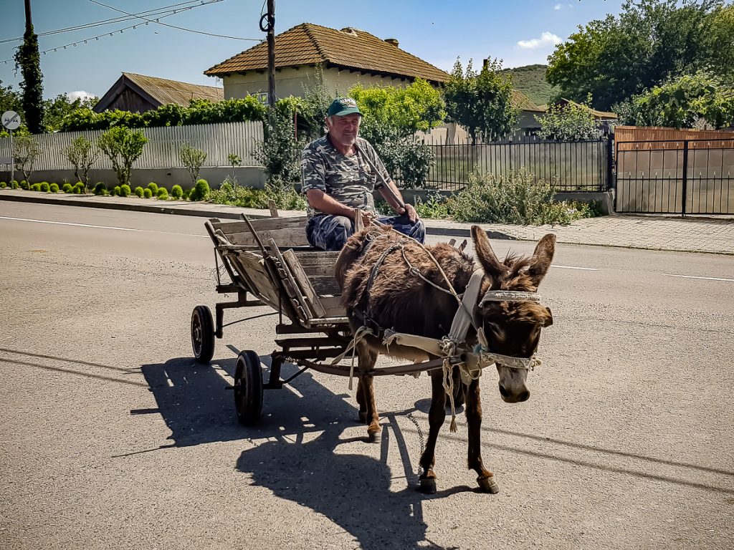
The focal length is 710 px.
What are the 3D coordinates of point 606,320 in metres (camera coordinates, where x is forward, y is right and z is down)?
(8.06, 2.73, 0.52)

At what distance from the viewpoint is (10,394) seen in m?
5.95

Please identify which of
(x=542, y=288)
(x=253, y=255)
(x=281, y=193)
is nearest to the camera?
(x=253, y=255)

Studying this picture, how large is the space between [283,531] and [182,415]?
2.04m

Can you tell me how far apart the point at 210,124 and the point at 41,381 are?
76.0 feet

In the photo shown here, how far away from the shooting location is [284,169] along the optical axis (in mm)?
24156

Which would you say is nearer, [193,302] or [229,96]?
[193,302]

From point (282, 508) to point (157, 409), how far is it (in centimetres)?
203

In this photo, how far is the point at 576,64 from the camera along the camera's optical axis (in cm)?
7156

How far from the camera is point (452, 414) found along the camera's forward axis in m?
3.88

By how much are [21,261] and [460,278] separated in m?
10.6

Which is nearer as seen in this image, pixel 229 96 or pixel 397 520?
pixel 397 520

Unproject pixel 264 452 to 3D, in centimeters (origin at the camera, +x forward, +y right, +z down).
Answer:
(483, -70, 122)

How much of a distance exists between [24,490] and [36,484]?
0.09 metres

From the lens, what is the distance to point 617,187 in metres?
20.1

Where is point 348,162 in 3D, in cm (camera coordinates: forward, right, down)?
(613, -16, -97)

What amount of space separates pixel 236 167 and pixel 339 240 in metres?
21.7

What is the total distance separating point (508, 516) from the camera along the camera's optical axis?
12.8ft

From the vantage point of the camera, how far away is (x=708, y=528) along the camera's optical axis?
3.73 metres

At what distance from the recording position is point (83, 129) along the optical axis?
112 feet

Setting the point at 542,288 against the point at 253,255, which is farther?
the point at 542,288

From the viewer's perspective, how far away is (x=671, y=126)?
2912 cm

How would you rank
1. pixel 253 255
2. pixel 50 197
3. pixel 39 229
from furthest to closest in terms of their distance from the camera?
pixel 50 197
pixel 39 229
pixel 253 255
